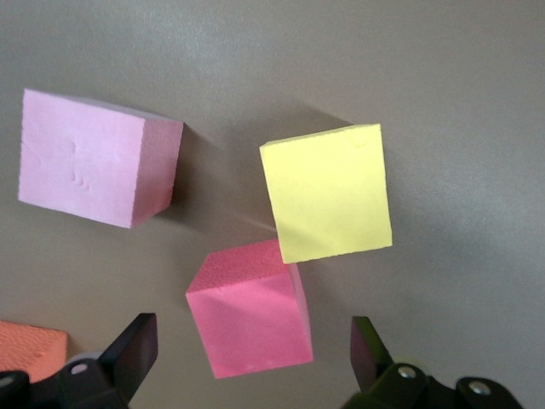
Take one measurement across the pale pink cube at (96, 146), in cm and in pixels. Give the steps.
Physical size: about 6.0 cm
Opposite edges: (83, 217), (105, 106)
Size in the image = sqrt((105 - 83)^2 + (217 - 106)^2) = 113 px
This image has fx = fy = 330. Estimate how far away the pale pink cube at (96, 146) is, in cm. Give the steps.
Distance = focal length * physical size / size in the image = 330 * 6.0 / 113 = 17.5 cm
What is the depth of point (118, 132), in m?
0.166
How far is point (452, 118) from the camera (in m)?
0.214
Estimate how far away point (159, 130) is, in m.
0.185
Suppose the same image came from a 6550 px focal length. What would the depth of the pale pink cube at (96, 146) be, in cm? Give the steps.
Distance = focal length * physical size / size in the image = 6550 * 6.0 / 113 = 347.8 cm
